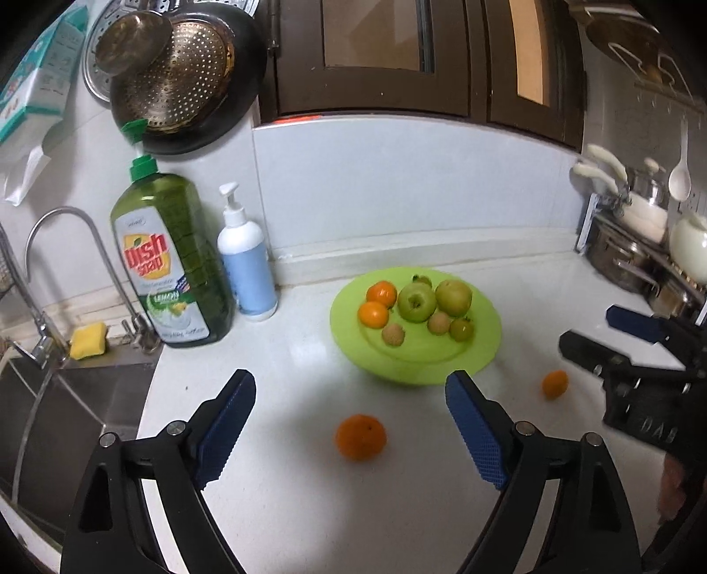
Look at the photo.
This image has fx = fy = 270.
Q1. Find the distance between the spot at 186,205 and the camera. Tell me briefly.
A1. The spot at 186,205 appears at a camera distance of 24.2 cm.

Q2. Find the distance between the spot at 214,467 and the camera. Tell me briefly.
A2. The spot at 214,467 appears at a camera distance of 6.5 cm.

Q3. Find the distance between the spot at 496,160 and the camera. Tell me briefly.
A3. The spot at 496,160 appears at a camera distance of 37.6 cm.

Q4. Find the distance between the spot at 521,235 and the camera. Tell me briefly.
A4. The spot at 521,235 appears at a camera distance of 46.9 cm.

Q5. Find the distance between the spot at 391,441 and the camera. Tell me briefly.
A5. The spot at 391,441 appears at a camera distance of 22.3 cm.

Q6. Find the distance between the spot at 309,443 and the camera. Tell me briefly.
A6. The spot at 309,443 appears at a camera distance of 22.3 cm.

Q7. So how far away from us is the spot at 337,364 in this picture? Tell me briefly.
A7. The spot at 337,364 lies at roughly 30.1 cm from the camera.

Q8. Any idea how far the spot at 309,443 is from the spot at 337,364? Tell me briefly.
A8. The distance separating the spot at 309,443 and the spot at 337,364 is roughly 10.1 cm.

